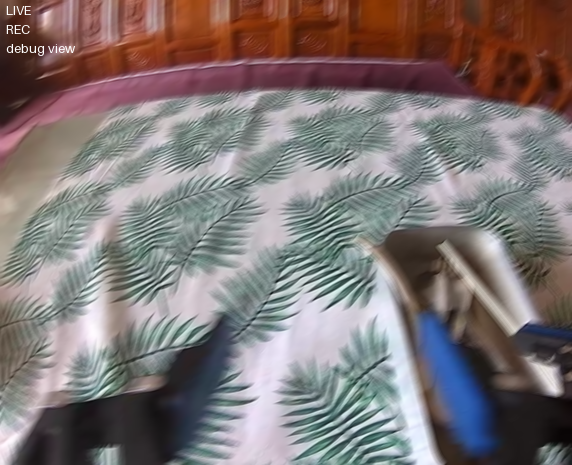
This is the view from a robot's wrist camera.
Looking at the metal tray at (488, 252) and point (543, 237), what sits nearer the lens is the metal tray at (488, 252).
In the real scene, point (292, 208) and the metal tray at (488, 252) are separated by 22.1 centimeters, point to point.
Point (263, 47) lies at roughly 113.4 centimeters from the camera.
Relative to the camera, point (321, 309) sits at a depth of 29.3 centimeters.
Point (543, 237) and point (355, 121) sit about 34.9 centimeters from each other.
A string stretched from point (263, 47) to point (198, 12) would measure 30.4 centimeters.
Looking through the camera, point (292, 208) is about 38.7 centimeters away.
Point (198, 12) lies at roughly 105.4 centimeters from the camera.
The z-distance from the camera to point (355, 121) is 53.2 centimeters.
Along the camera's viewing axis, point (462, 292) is 28.0 centimeters out.
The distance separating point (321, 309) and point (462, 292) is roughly 13.6 centimeters.
